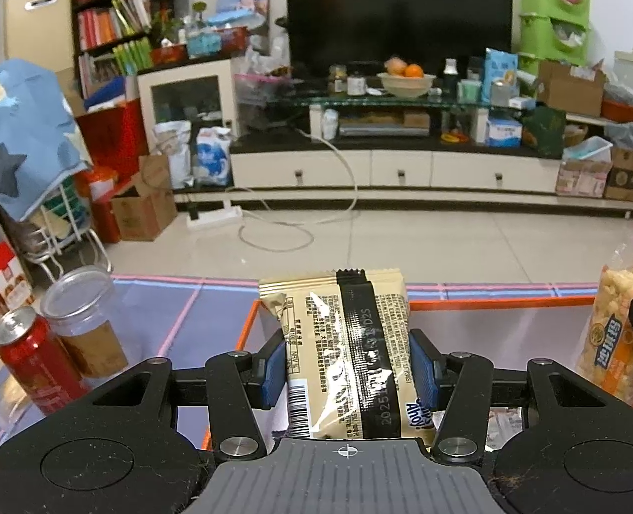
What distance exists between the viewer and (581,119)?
121.8cm

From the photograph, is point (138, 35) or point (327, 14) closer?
point (327, 14)

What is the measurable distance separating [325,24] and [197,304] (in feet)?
4.751

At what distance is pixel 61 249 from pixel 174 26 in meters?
1.147

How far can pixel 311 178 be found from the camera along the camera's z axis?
1450 mm

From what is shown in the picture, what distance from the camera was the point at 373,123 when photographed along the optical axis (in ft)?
4.648

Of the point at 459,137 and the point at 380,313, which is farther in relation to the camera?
the point at 459,137

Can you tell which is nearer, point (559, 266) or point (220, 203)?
point (559, 266)

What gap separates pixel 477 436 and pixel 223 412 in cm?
5.3

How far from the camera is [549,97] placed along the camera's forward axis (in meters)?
1.238

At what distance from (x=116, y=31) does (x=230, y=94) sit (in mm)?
925

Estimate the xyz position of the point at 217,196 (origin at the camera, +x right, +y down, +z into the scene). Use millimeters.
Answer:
(-423, -252, 1528)

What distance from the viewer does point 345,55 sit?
1.457 m

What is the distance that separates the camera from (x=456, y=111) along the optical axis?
54.81 inches

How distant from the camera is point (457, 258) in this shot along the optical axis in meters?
1.185

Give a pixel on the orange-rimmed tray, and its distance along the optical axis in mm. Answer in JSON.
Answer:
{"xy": [494, 304], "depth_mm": 258}

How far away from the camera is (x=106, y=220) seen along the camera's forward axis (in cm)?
139.5

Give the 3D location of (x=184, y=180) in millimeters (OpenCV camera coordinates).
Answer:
(-590, -336, 1555)
